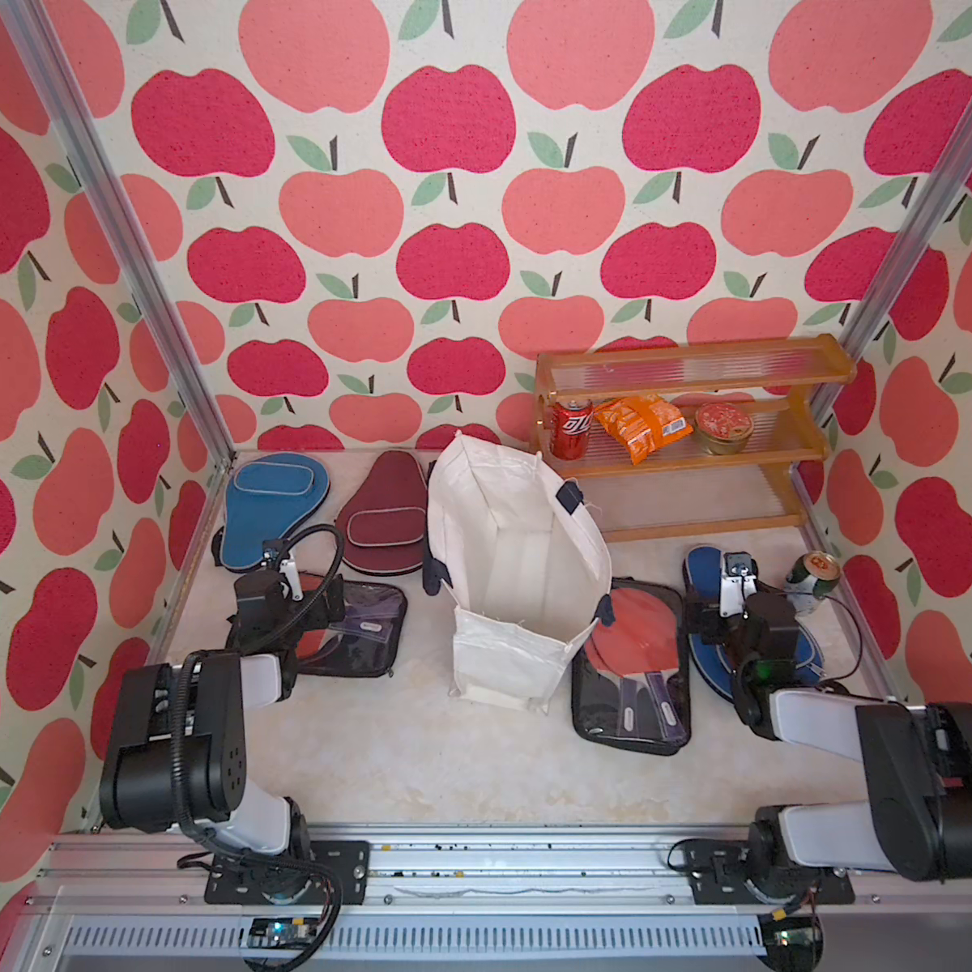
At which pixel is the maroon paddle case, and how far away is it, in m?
(384, 516), 1.067 m
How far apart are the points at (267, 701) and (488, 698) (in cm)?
34.3
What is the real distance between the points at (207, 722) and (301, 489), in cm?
68.0
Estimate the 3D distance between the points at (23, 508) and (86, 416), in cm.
19.2
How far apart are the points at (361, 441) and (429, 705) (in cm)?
59.2
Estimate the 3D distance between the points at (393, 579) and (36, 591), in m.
0.497
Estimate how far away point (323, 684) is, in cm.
92.1
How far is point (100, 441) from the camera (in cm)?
87.0
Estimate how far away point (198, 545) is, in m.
1.149
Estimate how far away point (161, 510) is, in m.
1.044
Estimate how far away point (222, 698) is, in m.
0.487
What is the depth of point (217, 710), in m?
0.481
